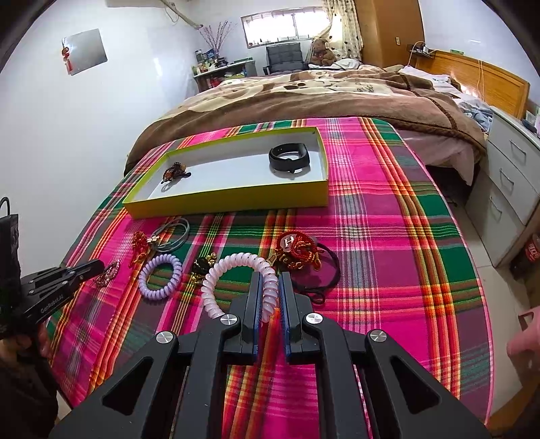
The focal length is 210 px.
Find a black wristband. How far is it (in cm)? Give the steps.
Pixel: (287, 165)
Edges: (269, 161), (308, 154)
Size in pixels = sqrt((308 - 269)^2 + (161 - 154)^2) = 40 px
Real size ≈ 5.2 cm
Distance = focal length * real size / size in pixels = 210 * 5.2 / 40 = 27.3 cm
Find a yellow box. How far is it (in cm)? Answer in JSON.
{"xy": [233, 177], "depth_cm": 28.3}
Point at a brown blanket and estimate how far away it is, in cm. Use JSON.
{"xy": [405, 101], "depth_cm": 59.8}
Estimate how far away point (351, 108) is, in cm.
62.2
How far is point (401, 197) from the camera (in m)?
0.198
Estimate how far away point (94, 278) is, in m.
0.202
